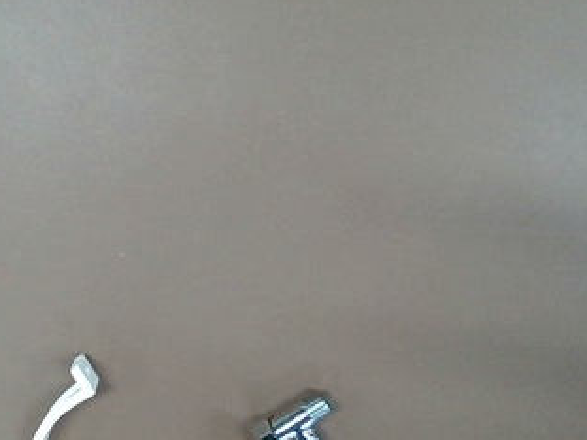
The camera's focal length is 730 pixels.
Q: Depth to the point at (329, 340), please.
A: Approximately 21.4in
Q: Between the point at (329, 340) and the point at (270, 393), what's the distance?
A: Approximately 2.4in
Q: Find the distance between the point at (450, 74) and the camera.
A: Approximately 20.6in
Q: how far between the point at (450, 74) and the point at (353, 106)
A: Approximately 2.7in
Q: Is the point at (353, 106) more distant from the camera than 50in?
A: No
Q: How far do you reckon the point at (278, 255) is from the point at (465, 263)?
A: Approximately 5.3in
Q: Say the depth of the point at (465, 263).
A: Approximately 21.2in
